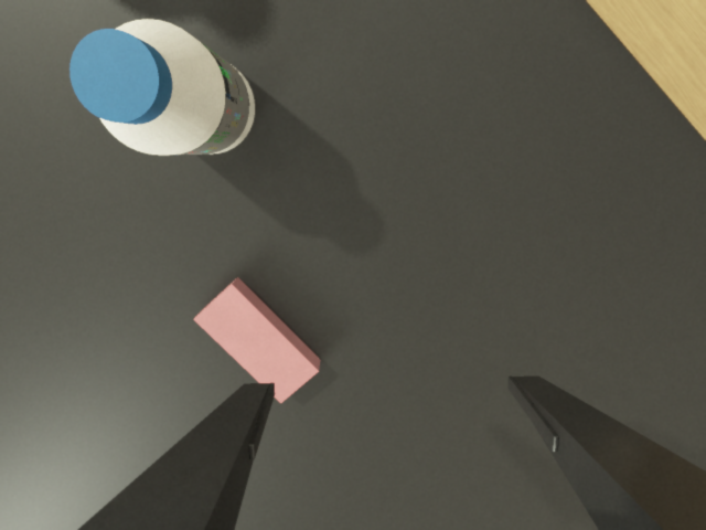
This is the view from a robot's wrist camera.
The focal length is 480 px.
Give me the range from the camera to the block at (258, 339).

0.286 meters

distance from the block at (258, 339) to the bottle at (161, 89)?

0.160 meters

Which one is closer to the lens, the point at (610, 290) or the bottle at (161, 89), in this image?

The bottle at (161, 89)

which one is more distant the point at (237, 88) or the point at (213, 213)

The point at (213, 213)

